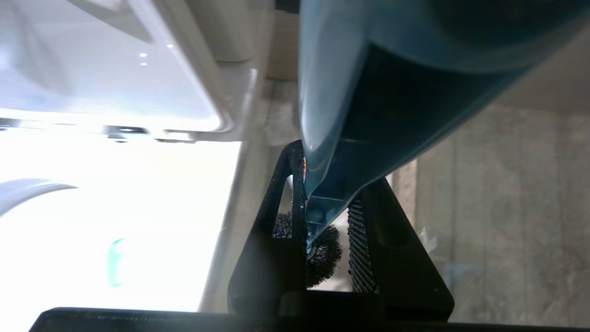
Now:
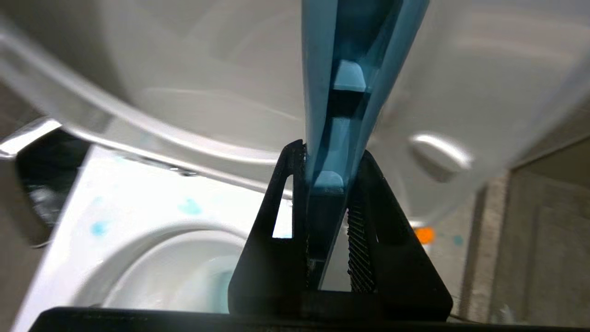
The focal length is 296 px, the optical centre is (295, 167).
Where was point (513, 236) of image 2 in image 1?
[431, 163]
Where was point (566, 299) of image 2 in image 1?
[486, 212]
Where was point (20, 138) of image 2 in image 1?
out of view
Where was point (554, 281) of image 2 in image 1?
[473, 198]
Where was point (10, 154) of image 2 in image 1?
out of view
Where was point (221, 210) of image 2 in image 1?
[48, 161]
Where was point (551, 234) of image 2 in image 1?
[467, 154]
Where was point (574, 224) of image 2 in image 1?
[488, 140]
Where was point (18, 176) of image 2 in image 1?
out of view
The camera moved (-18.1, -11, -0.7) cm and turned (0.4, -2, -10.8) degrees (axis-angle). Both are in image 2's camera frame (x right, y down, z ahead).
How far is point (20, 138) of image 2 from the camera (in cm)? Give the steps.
Same point in image 1: out of view, so can't triangulate
Depth by eye ≈ 51.4 cm
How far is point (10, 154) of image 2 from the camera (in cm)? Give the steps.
Same point in image 1: out of view, so can't triangulate
Depth by eye ≈ 51.0 cm
